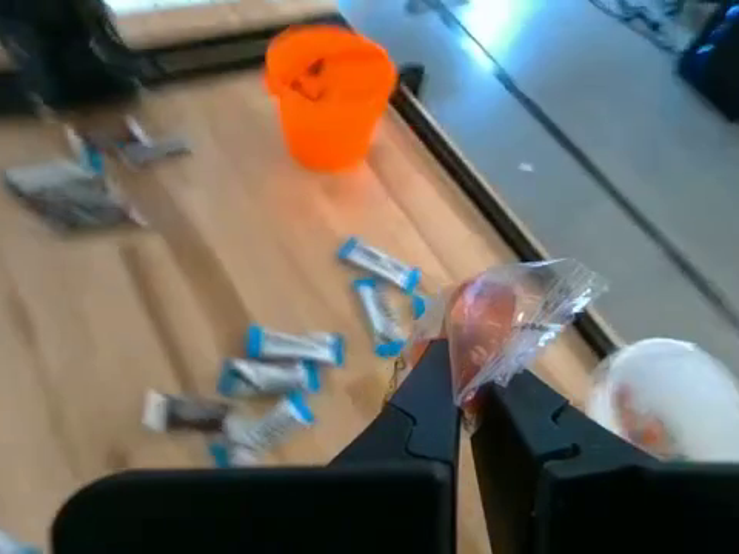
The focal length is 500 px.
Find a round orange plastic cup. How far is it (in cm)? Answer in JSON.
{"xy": [331, 76], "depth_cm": 65.6}
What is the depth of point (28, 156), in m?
0.552
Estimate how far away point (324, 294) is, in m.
0.547
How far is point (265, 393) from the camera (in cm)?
46.9
